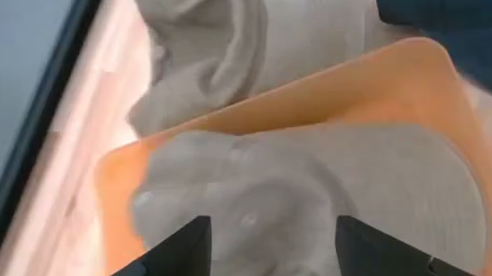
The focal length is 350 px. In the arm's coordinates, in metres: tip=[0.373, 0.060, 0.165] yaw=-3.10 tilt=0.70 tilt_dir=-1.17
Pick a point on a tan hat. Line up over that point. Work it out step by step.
Tan hat: pixel (316, 209)
Where the gripper would land: (303, 250)
Error right in the image ≈ 0.008 m
Error up in the image ≈ 0.019 m
Image right, in the arm's axes = (cos(yaw), sin(yaw)) = (cos(-3.10), sin(-3.10)) = (-0.999, -0.042)
Image up, in the arm's axes = (-sin(yaw), cos(yaw)) = (0.042, -0.999)
Move = error right × image right + error up × image up = 0.008 × (-0.999, -0.042) + 0.019 × (0.042, -0.999) = (-0.007, -0.019) m
Goal = tip + move = (0.373, 0.060) + (-0.007, -0.019) = (0.366, 0.041) m
Distance to move = √((-0.007)² + (-0.019)²) = 0.02025 m
Lined up before the move (within 0.02 m)? 0.02025 ≥ 0.02, so no
